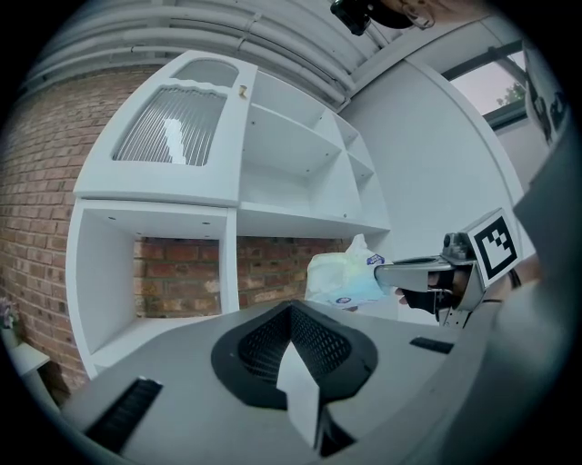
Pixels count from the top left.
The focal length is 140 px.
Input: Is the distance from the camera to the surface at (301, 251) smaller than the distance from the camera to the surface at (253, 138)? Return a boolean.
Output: False
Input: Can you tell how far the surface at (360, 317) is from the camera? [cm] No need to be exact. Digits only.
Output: 8
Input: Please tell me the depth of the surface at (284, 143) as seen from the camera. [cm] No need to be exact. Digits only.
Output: 45
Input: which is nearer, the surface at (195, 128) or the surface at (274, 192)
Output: surface at (195, 128)
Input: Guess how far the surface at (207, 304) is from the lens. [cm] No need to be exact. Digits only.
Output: 40
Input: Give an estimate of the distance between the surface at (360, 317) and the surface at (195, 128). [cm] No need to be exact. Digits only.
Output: 36
